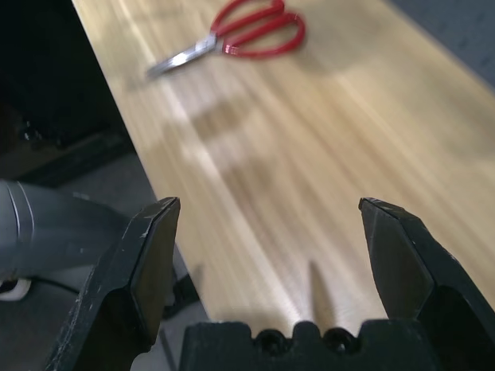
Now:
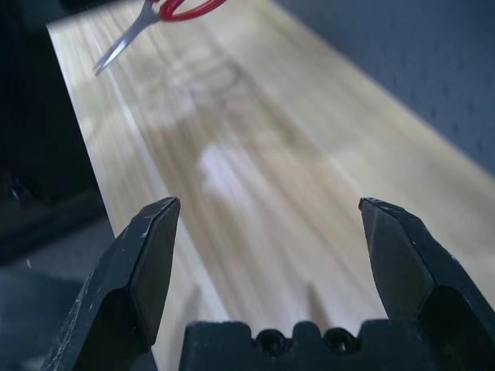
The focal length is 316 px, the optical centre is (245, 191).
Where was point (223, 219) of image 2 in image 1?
[237, 137]
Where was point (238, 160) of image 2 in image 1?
[250, 84]
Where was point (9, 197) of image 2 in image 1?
[21, 139]
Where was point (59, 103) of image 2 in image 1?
[64, 40]
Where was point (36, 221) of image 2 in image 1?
[49, 163]
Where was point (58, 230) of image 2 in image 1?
[71, 171]
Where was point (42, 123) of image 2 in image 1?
[49, 62]
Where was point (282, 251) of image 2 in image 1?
[292, 165]
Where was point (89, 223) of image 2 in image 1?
[101, 165]
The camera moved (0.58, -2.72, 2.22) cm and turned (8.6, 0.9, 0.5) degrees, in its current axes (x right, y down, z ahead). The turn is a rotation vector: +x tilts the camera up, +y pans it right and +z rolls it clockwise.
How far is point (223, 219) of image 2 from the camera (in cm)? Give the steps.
Same point in image 1: (237, 137)
Lens distortion: small
With the camera's turn undone = (237, 137) rotated by (-8.6, -0.9, -0.5) degrees = (232, 185)
Disparity in y = 185 - 219 = -34 px
Pixels from centre = 185 - 191 = -6 px
Depth = (focal length * move down - pixels from centre * move ahead) / disparity = (316 * (-2.72) - (-6) * 2.22) / (-34) = (-859.52 - (-13.32)) / (-34) = -846.2 / (-34) = 24.9 cm
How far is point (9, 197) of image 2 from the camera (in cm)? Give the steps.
Same point in image 1: (21, 139)
Lens distortion: small
With the camera's turn undone = (21, 139) rotated by (-8.6, -0.9, -0.5) degrees = (16, 189)
Disparity in y = 189 - 197 = -8 px, too small to triangulate
Estimated depth: about 102.8 cm
